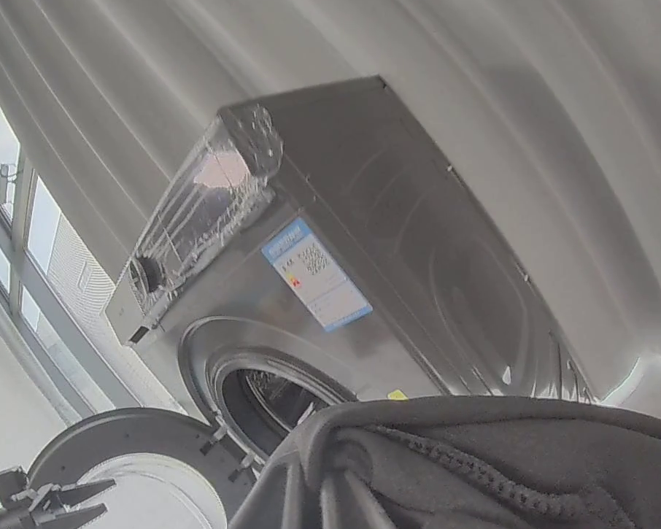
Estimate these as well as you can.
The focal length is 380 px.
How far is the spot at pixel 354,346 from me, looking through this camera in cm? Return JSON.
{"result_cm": 38.4}
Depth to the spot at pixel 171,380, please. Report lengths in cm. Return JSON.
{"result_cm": 67.3}
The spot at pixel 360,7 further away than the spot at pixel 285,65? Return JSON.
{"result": false}
